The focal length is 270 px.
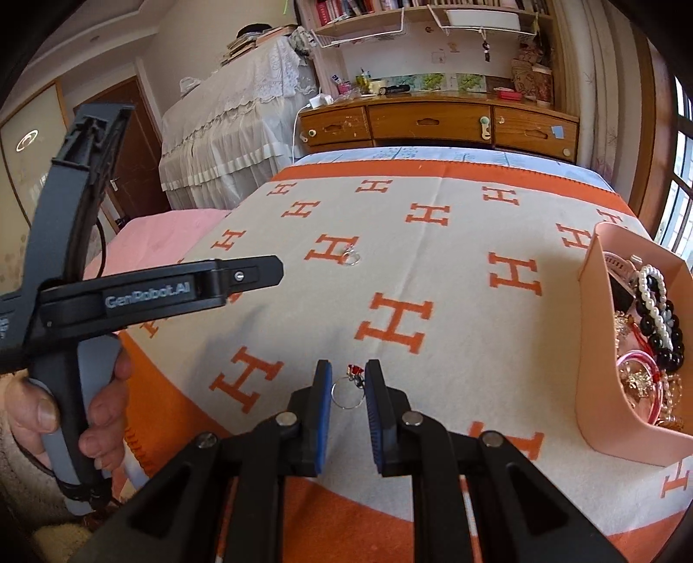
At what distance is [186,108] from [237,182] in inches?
36.47

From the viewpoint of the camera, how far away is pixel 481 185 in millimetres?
301

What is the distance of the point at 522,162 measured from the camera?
0.346 meters

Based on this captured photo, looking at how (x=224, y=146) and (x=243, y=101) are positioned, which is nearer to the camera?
(x=243, y=101)

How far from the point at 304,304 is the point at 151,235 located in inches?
43.45

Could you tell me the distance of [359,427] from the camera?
137 millimetres

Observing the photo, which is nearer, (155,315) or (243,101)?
(155,315)

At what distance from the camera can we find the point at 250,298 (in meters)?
0.238

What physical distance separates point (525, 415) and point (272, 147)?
4.424ft

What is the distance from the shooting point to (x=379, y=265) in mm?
229

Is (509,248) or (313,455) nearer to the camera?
(313,455)

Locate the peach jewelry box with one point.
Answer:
(607, 412)

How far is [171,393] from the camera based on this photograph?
179 mm

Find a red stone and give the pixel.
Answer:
(349, 390)

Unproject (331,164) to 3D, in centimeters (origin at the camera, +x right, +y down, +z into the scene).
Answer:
(-3.2, -25.9, 46.7)

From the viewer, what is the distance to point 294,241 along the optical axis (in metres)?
0.290

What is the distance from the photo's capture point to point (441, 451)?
0.062m

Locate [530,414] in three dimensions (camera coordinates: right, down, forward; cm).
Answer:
(10.5, 6.6, 11.4)

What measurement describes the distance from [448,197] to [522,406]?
0.828 feet
